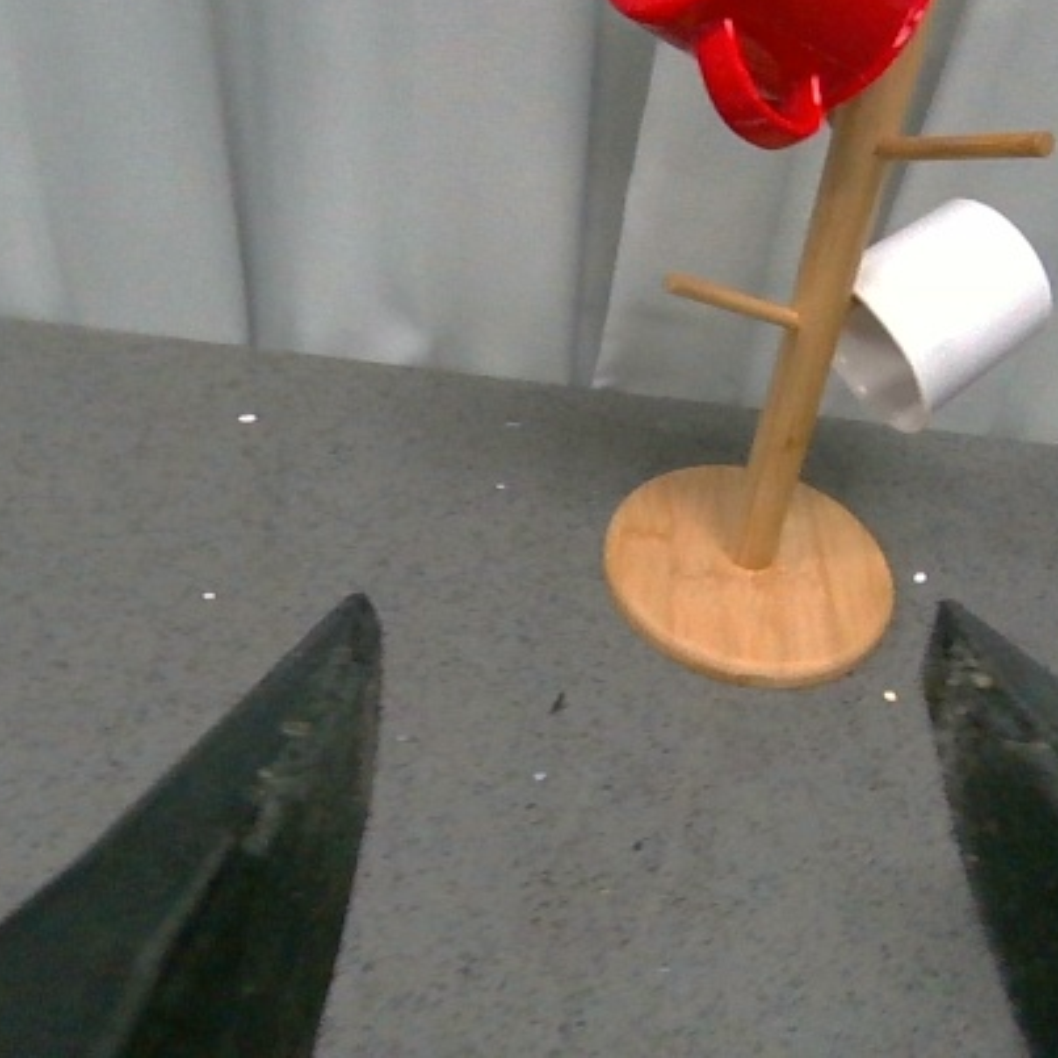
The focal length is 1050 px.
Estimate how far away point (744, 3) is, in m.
0.273
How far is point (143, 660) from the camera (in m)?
0.411
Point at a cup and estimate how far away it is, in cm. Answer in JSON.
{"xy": [951, 290], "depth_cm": 38.6}
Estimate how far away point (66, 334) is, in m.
0.585
